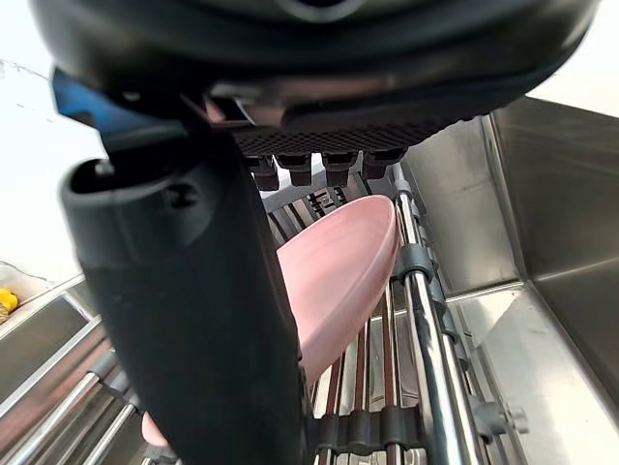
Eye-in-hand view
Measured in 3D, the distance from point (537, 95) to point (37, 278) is 931 mm.
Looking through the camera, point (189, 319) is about 51 mm away.
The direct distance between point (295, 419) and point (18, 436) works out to 216 mm.
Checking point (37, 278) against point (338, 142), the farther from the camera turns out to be point (37, 278).
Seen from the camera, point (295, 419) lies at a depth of 74 mm.
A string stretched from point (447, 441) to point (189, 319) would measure 76 mm.
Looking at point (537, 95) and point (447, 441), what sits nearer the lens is point (447, 441).
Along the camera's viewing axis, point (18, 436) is 172 mm out.
